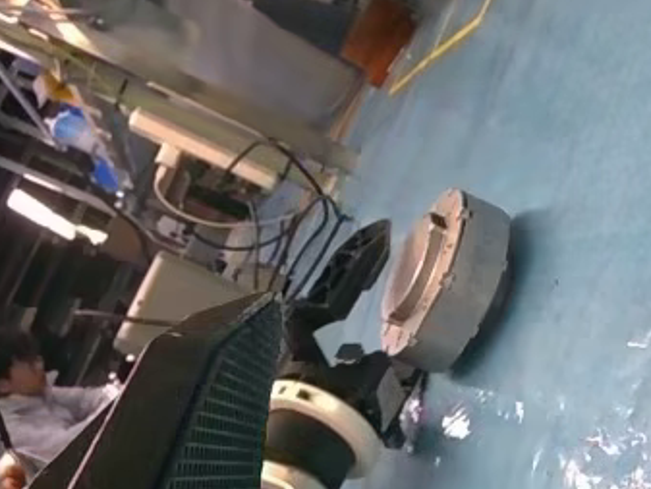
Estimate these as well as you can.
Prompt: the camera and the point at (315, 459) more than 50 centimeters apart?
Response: Nope.

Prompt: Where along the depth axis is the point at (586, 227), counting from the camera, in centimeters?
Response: 32.7 centimeters.

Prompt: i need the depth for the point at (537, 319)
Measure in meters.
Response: 0.335 meters.

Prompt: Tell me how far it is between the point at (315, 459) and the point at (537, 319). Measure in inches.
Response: 4.7 inches.

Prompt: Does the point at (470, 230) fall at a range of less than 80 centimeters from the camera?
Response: Yep.

